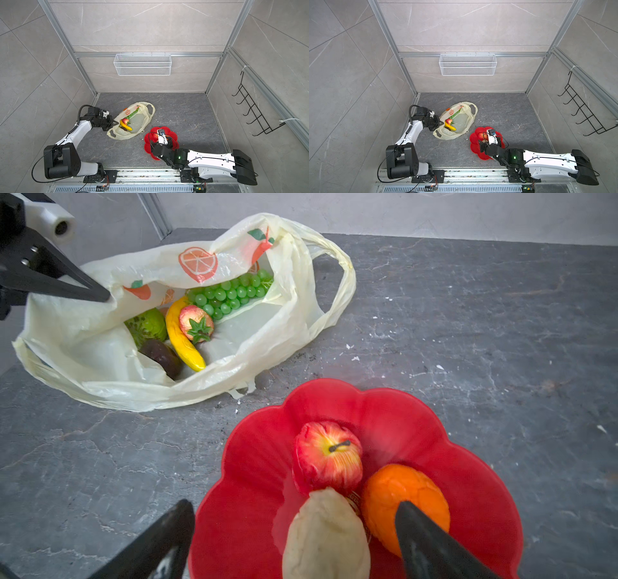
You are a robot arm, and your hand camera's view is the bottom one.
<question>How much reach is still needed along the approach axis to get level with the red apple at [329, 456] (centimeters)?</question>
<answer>7.6 cm</answer>
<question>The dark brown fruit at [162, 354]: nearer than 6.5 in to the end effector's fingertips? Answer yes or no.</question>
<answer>no</answer>
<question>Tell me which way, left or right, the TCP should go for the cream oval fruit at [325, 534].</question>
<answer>right</answer>
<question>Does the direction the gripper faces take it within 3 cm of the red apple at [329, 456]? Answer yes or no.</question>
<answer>no</answer>
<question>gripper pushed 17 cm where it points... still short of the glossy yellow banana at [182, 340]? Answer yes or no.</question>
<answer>yes</answer>
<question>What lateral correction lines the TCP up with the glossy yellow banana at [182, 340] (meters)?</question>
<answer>left by 0.172 m</answer>
